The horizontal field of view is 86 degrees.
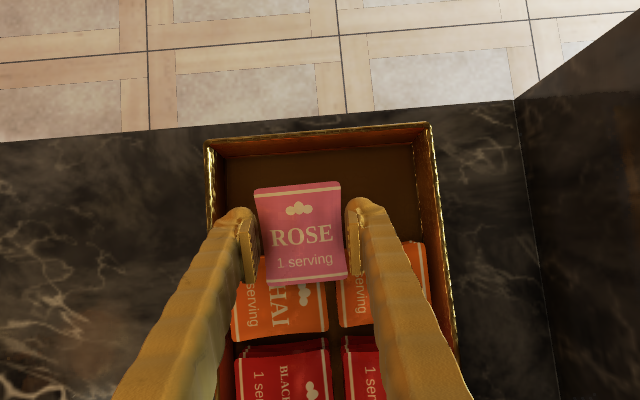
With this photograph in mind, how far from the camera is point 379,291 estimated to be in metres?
0.127

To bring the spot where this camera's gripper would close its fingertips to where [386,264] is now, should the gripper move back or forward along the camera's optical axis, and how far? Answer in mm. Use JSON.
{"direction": "back", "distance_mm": 87}

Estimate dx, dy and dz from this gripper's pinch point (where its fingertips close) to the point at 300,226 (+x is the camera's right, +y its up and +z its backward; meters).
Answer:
(-0.001, 0.005, 0.007)

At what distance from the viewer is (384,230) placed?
7.28 inches

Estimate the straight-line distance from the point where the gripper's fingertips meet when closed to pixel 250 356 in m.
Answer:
0.134

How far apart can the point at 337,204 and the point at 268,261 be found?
0.061 metres

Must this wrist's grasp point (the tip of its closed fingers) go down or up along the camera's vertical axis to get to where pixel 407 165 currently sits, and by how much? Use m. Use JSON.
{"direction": "up", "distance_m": 0.057}

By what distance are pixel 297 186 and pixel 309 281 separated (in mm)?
68

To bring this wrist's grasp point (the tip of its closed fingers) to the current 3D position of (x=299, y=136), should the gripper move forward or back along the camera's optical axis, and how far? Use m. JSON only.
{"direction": "forward", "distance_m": 0.067}

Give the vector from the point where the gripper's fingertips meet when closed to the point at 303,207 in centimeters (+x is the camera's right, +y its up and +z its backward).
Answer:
(0.1, 1.8, 0.9)

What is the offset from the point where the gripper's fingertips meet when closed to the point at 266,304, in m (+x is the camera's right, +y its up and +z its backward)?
(-0.030, -0.060, -0.040)

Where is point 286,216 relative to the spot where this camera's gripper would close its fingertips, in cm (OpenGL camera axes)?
(-1.0, 1.2, 0.8)

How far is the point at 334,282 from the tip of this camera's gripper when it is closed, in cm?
10.8

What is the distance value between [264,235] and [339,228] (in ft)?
0.164

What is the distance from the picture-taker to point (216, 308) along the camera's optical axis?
130 millimetres

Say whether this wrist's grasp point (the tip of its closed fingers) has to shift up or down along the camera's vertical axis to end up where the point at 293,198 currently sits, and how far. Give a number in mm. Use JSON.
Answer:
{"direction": "up", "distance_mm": 24}

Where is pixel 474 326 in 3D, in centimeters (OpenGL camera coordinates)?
(14.7, -12.0, -32.8)

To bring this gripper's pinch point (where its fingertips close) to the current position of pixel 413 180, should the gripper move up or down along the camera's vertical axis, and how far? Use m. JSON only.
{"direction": "up", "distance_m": 0.042}

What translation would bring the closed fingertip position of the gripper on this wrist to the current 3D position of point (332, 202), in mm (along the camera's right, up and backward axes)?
(20, 21, 7)

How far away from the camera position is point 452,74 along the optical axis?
1.145 meters
